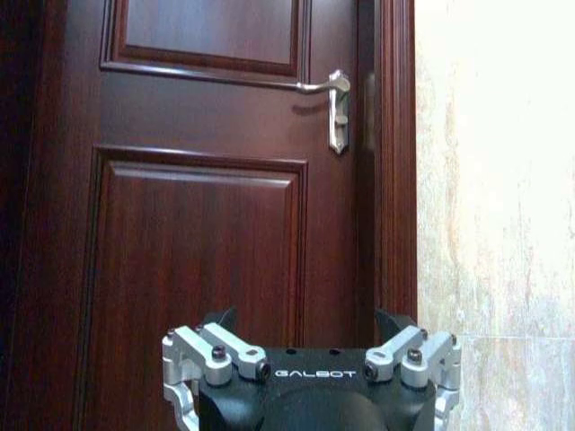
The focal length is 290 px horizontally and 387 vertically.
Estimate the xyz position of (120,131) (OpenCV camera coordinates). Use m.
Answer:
(-0.368, -0.139, 0.622)

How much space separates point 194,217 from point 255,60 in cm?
30.2

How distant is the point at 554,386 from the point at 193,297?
74.0 centimetres

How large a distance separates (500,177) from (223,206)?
58.7cm

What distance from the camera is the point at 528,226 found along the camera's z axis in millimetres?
607

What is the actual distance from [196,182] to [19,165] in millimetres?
333

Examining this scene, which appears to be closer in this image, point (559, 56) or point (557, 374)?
point (557, 374)

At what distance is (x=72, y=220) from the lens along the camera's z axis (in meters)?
0.60

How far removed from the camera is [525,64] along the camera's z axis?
2.106 feet

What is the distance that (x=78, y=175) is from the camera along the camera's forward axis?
60.4 centimetres

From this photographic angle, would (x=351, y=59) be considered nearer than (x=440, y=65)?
No

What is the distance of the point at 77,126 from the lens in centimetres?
61.0

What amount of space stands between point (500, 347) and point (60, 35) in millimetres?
1027

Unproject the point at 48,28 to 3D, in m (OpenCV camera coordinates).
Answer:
(-0.518, -0.302, 0.618)

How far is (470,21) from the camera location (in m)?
0.64

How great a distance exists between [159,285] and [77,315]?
16.2cm

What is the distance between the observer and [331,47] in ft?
2.30

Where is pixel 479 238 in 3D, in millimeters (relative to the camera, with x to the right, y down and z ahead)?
(375, 30, 591)

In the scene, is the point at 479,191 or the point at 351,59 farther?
the point at 351,59

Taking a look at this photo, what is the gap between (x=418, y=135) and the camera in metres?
0.59

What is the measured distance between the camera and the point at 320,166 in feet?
2.20
